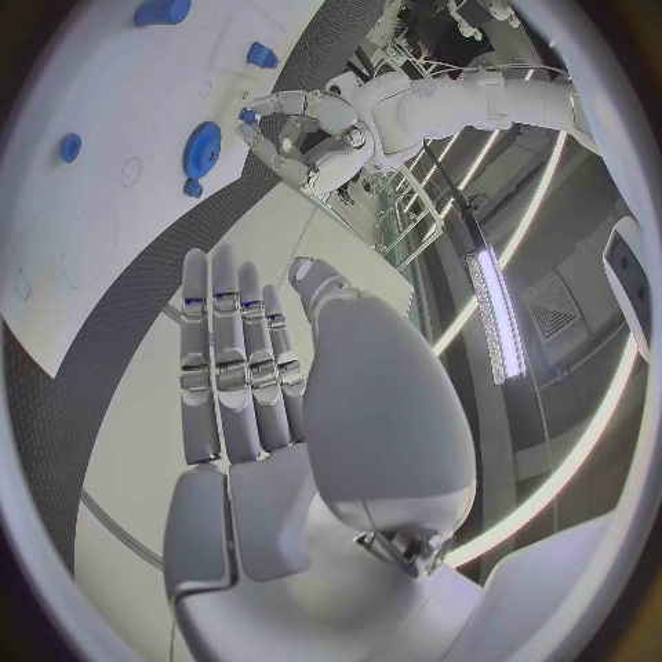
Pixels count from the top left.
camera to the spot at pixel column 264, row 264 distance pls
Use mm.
1071

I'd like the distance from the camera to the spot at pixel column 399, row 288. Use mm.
1450

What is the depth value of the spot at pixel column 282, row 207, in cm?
110.0

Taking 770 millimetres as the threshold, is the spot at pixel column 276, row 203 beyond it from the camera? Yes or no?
yes

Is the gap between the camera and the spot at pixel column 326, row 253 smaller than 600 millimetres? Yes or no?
no

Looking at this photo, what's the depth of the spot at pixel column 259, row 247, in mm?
1058

